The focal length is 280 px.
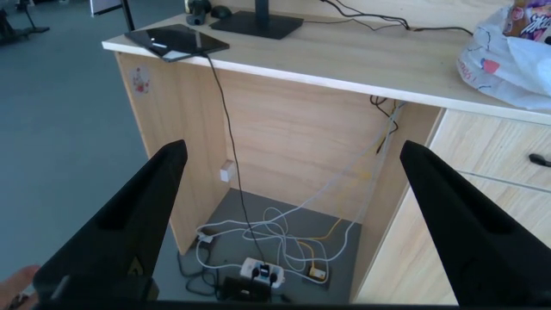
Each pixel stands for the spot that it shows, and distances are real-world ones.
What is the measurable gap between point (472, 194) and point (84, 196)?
63.13 inches

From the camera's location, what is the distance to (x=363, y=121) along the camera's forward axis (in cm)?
97.1

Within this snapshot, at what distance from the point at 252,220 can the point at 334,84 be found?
912mm

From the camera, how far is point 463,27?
2.389 ft

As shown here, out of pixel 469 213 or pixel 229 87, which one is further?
pixel 229 87

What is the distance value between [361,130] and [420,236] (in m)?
0.444

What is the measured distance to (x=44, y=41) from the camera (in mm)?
2467

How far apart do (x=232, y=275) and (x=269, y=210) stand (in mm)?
338

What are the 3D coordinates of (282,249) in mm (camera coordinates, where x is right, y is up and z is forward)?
(25, -359, 1188)

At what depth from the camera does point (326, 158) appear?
3.682ft

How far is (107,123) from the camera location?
5.694 ft

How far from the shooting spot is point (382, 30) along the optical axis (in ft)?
2.417

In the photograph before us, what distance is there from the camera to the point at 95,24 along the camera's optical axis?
2.692m

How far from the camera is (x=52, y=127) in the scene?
5.603ft

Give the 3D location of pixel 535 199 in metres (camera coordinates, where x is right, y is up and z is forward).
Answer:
(0.465, -0.064, 0.512)

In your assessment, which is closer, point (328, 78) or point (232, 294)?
point (328, 78)

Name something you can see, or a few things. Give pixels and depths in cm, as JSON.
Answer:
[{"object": "counter", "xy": [344, 52], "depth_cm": 60.6}]

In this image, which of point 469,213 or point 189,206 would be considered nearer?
point 469,213
